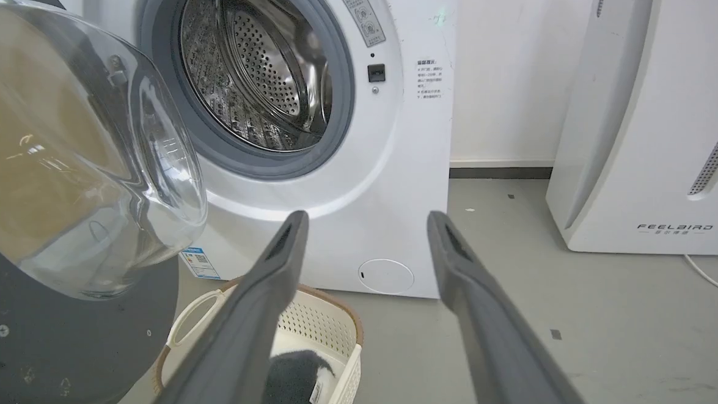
Q1. What is the depth value of point column 313, row 208 in cm? Leave out the unit.
A1. 54.8

Q2. Let me know the depth of point column 290, row 61. Answer in cm. Leave out the unit.
A2. 77.0

Q3. How far is point column 564, row 75 from where the picture was taken in cm? Leave out the unit.
A3. 75.8

